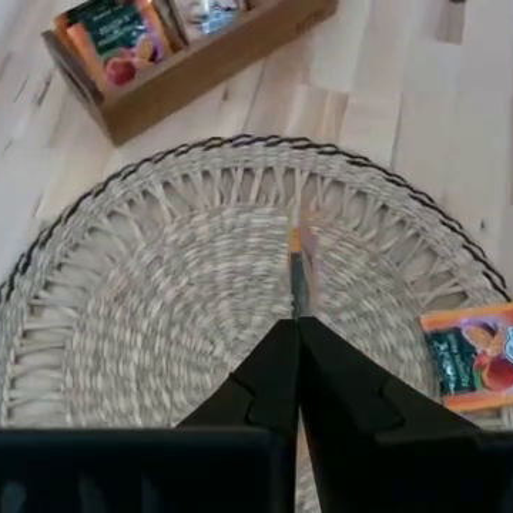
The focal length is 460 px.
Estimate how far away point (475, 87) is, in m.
0.394
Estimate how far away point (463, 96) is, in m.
0.391
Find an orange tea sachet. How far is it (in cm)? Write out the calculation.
Location: (485, 339)
Edge pixels: (481, 307), (498, 405)
Span in pixels = sqrt((498 - 481)^2 + (405 - 307)^2) = 99 px
Real span: about 6.4 cm
Distance = focal length * real span / span in pixels = 460 * 6.4 / 99 = 29.7 cm
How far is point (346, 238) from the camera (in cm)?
33.8
